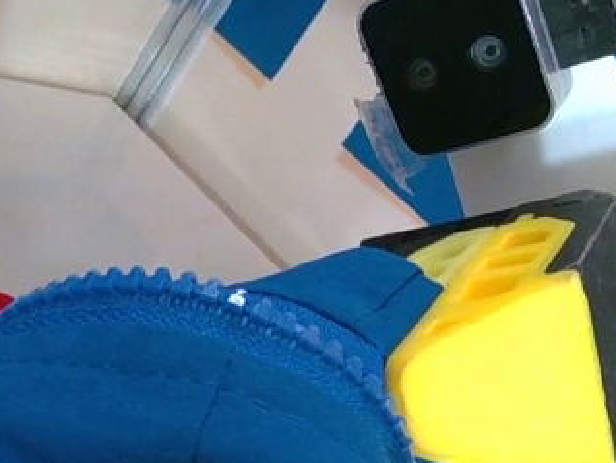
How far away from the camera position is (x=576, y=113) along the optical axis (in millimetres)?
177

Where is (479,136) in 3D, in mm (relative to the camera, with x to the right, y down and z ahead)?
(40, -22, 176)

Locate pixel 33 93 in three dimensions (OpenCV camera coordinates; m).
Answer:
(-0.265, -0.133, 0.771)

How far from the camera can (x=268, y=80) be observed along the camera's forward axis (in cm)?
85.7

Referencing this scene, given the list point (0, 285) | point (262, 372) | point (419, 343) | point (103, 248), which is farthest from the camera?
point (103, 248)

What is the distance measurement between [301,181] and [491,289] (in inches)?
27.93

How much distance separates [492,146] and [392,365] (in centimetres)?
8.5

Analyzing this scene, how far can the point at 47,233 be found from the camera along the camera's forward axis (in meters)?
0.592

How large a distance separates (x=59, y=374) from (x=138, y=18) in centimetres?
81.7

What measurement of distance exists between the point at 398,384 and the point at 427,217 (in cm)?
67.0

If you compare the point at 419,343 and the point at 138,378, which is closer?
the point at 138,378

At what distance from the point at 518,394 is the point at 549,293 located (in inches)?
0.66

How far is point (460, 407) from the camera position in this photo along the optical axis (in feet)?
0.378

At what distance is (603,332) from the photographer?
0.126m

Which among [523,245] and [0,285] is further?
[0,285]

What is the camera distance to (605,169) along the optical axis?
17.9 centimetres

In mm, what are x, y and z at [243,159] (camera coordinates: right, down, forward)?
(-71, -80, 872)

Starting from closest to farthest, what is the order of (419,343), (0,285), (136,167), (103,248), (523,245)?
(419,343) → (523,245) → (0,285) → (103,248) → (136,167)

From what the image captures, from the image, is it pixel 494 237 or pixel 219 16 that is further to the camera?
pixel 219 16

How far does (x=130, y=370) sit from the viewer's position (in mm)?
95

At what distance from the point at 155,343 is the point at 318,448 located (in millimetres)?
25

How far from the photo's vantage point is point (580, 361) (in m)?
0.119

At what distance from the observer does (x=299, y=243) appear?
2.755 ft
